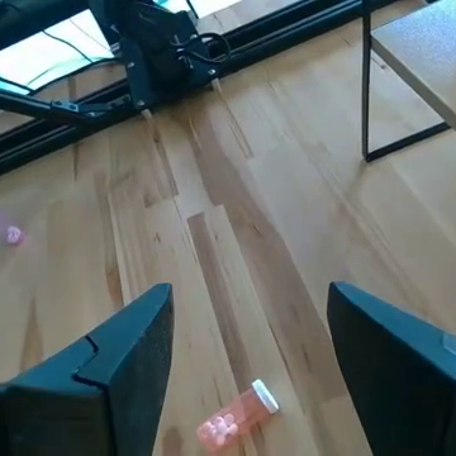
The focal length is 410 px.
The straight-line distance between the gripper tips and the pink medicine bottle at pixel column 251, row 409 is 25.4 centimeters.
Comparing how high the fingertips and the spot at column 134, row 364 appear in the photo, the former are higher.
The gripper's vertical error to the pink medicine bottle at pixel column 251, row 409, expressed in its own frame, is 19.6 centimeters down.
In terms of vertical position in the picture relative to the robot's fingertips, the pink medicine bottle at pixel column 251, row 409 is further down.
